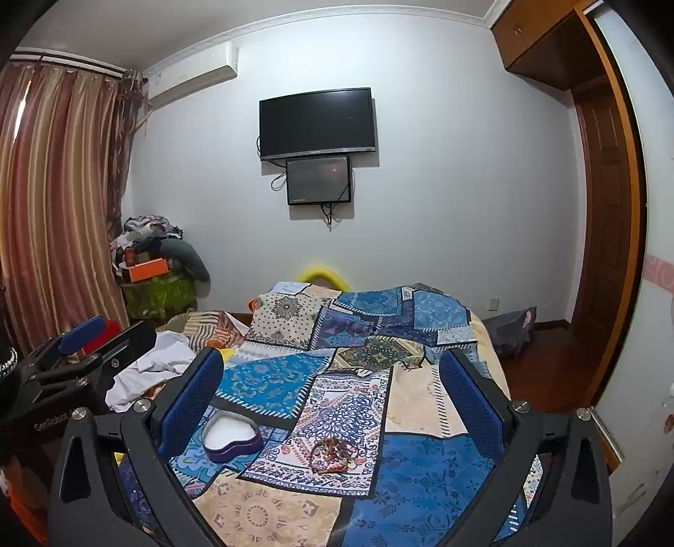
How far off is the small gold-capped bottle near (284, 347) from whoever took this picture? The camera can't see the small gold-capped bottle from here.
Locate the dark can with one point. I can't find the dark can in this picture.
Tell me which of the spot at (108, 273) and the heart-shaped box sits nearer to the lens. Of the spot at (108, 273) and the heart-shaped box, the one in front from the camera's view is the heart-shaped box.
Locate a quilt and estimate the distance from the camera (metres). (269, 378), 0.53 m
